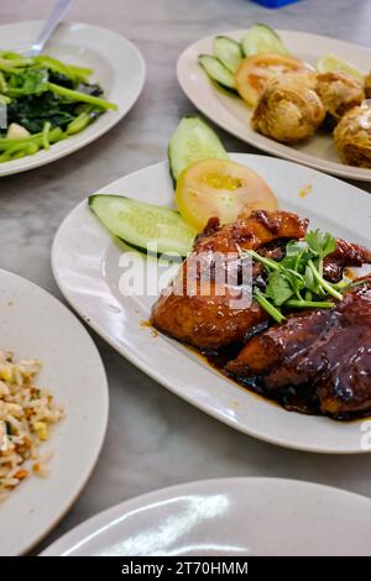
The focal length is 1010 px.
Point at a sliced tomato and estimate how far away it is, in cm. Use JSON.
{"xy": [220, 192], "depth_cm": 65.9}
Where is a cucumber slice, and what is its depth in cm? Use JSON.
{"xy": [144, 224], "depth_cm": 63.7}
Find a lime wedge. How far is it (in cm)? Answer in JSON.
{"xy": [339, 67], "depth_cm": 81.3}
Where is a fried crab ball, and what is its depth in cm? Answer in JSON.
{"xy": [288, 108], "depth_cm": 71.6}
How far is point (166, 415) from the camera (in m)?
0.553
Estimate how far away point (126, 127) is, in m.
0.770
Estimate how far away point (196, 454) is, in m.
0.537
